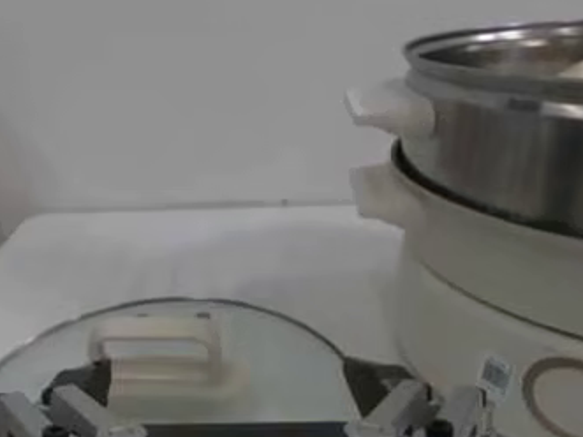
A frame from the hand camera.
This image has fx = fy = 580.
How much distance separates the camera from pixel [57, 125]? Approx. 67.5 cm.
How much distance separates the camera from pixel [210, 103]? Approx. 68.2 cm.
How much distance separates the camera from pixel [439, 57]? Approx. 46.4 cm.
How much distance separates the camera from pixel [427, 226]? Approx. 37.5 cm.
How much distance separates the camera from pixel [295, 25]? Approx. 65.8 cm.
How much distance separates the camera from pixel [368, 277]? Approx. 56.8 cm.
